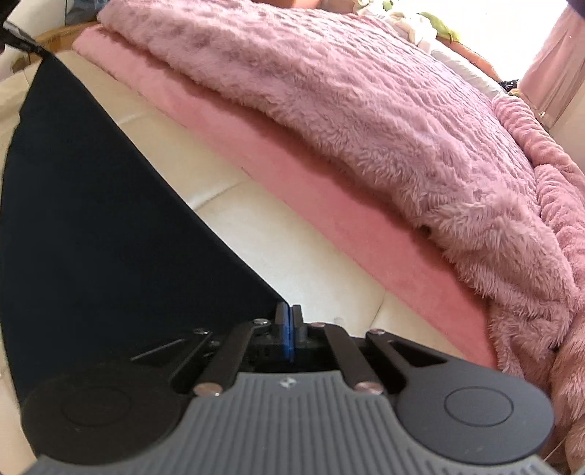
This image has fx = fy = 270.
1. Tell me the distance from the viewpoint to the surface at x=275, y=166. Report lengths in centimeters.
It's about 30.8 cm away.
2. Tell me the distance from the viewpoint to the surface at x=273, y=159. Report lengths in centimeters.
It's about 31.1 cm away.
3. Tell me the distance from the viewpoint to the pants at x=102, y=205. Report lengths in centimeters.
It's about 21.1 cm away.
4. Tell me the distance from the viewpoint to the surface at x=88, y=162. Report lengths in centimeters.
It's about 23.1 cm away.
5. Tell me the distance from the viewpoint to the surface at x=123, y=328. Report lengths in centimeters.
It's about 16.2 cm away.
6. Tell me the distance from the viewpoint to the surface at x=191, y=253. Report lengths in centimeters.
It's about 21.6 cm away.
